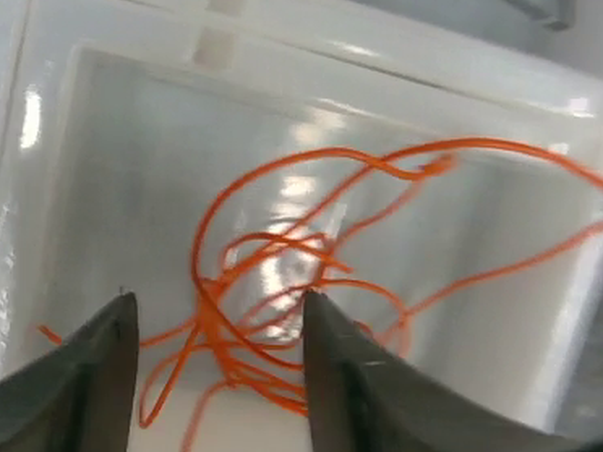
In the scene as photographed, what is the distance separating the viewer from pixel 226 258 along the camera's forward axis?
0.685 feet

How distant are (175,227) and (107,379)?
98 millimetres

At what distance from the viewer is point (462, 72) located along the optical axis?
5.12 inches

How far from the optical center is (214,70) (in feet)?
0.398

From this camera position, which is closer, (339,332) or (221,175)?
(339,332)

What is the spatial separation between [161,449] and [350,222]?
0.095 metres

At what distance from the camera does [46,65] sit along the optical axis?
11.3cm

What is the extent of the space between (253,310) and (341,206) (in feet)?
0.150

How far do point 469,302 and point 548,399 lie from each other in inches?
1.54

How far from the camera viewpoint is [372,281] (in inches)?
8.82

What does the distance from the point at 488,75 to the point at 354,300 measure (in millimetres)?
109

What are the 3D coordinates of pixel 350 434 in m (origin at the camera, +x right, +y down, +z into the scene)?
(0.007, 0.031, 0.096)

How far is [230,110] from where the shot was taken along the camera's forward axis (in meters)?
0.200

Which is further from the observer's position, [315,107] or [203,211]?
[203,211]

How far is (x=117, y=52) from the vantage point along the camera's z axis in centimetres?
11.7

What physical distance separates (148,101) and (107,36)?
0.077 m

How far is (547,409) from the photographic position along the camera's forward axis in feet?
0.673

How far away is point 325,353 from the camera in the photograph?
0.117 m

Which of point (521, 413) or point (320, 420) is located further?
point (521, 413)

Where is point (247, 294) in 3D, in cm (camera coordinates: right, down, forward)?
(-1.9, 2.3, 21.3)

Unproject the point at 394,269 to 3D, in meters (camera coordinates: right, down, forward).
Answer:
(0.032, 0.015, 0.225)
